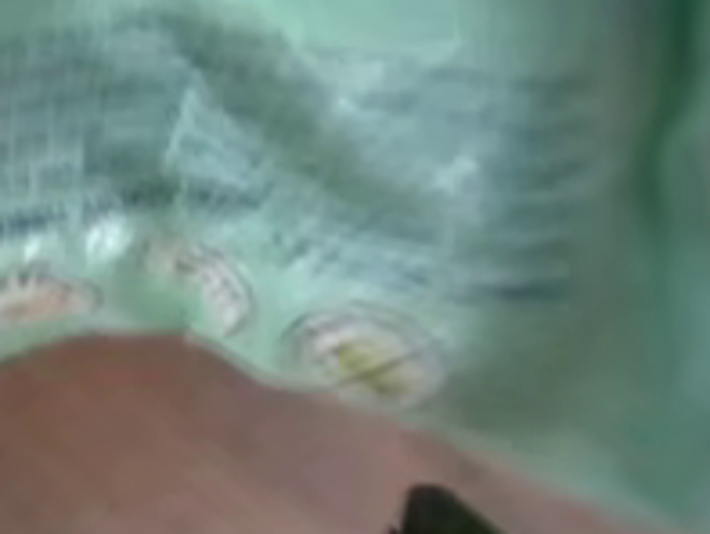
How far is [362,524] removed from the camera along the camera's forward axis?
14.8 cm

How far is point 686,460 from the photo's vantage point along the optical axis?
13.4cm

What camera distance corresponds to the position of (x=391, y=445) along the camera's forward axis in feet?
0.464

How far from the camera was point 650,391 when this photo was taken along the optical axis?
5.06 inches
